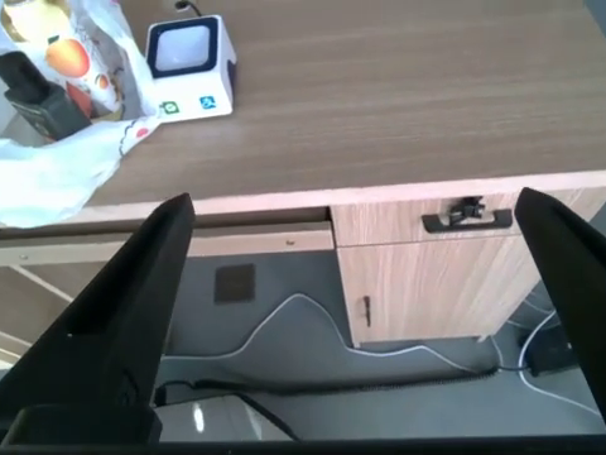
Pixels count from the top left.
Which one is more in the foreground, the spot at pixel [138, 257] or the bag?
spot at pixel [138, 257]

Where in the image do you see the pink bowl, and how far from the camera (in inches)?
pink bowl not visible

